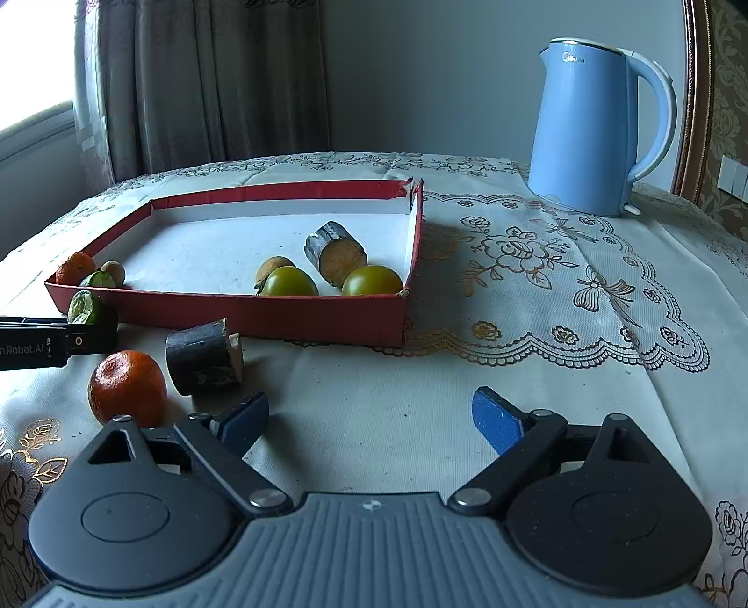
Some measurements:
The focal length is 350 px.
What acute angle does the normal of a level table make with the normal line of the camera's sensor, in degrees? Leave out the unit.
54
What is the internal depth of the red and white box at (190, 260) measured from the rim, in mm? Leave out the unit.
33
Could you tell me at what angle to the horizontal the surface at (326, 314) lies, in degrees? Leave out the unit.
84
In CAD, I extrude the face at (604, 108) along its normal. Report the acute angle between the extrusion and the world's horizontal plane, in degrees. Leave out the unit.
4
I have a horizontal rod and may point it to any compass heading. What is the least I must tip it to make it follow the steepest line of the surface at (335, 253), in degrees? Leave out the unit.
76
